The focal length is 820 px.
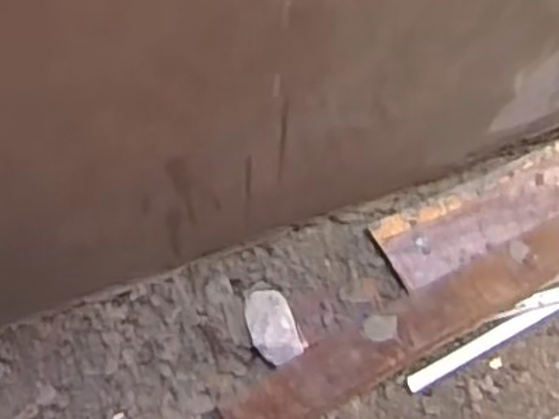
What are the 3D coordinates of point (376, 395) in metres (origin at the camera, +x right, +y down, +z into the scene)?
(0.100, 0.200, 0.892)

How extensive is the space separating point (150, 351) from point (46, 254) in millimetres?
193

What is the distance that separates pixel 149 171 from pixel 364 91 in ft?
0.625

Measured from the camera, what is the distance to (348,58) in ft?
2.086

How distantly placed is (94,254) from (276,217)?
0.211 metres

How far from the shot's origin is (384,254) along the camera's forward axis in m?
0.936

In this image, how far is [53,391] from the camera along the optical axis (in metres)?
0.863

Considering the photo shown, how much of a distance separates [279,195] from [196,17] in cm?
33.6

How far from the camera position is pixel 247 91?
2.021 ft

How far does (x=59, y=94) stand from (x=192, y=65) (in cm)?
9.2

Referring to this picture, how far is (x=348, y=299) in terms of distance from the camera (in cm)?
91.4

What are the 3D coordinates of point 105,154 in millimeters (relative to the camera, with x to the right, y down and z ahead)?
(-133, -41, 614)

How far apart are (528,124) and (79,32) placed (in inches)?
22.65

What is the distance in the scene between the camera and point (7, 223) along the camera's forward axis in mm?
648

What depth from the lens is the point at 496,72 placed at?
0.766m

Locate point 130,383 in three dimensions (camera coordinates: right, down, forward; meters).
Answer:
(-0.160, 0.186, 0.858)

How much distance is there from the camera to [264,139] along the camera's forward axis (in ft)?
2.341

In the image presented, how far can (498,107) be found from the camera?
33.34 inches
